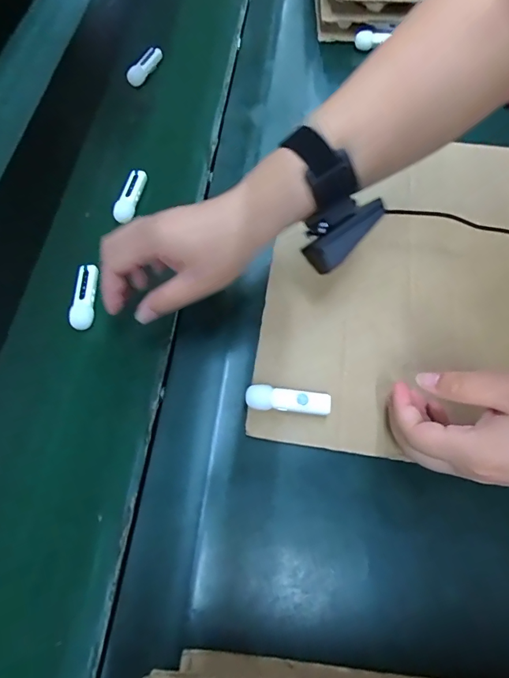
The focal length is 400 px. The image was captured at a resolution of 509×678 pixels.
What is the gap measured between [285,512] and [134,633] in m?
0.13

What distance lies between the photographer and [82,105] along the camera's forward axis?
0.55m

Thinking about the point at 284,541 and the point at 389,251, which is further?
the point at 389,251

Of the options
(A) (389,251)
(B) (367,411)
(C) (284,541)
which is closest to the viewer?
(C) (284,541)

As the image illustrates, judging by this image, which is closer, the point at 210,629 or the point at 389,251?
the point at 210,629

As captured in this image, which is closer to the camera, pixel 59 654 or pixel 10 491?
pixel 59 654

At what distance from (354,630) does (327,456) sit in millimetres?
113

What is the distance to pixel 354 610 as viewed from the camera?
0.901 feet

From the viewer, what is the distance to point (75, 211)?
43.0 cm

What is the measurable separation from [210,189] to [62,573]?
1.218 ft

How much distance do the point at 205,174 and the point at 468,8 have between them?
0.892 ft

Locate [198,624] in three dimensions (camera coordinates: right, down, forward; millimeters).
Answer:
(-37, 189, 266)

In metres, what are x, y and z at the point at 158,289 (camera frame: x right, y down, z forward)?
(-0.070, -0.037, 0.295)

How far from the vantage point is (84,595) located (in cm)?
28.7

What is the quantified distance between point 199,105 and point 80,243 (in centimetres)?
23.9

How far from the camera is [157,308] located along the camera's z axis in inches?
11.77

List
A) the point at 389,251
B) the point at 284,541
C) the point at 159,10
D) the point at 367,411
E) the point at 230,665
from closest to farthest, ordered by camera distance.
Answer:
the point at 230,665 < the point at 284,541 < the point at 367,411 < the point at 389,251 < the point at 159,10

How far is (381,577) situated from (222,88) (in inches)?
21.83

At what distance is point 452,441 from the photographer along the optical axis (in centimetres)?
24.3

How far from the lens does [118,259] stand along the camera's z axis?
0.28 metres

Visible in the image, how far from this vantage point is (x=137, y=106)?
1.658 ft

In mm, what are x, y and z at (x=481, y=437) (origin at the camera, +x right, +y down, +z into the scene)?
(132, 58, 234)

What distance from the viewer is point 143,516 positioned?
11.69 inches
